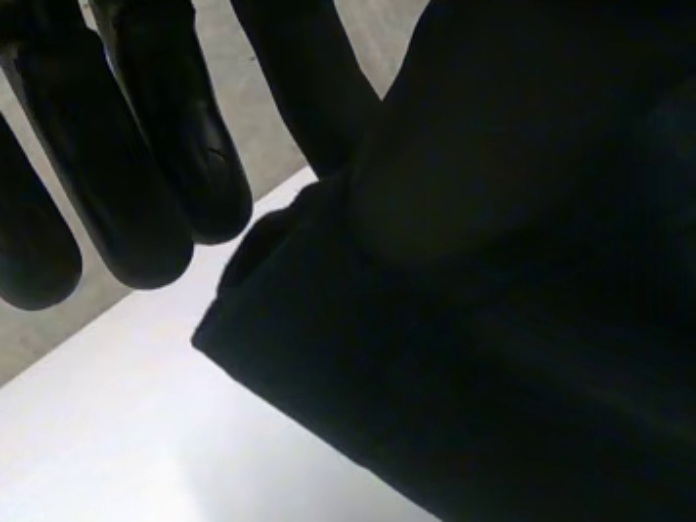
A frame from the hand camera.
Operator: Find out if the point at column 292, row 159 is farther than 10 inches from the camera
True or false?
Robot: true
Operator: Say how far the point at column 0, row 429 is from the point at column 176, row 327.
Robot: Roughly 14.1 centimetres in a straight line.
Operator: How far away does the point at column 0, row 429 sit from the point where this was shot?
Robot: I'd estimate 47.9 centimetres.
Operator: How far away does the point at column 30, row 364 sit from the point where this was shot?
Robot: Close to 55.4 centimetres.
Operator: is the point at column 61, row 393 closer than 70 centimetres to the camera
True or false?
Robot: true
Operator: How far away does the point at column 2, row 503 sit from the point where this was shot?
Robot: 38.8 centimetres from the camera.
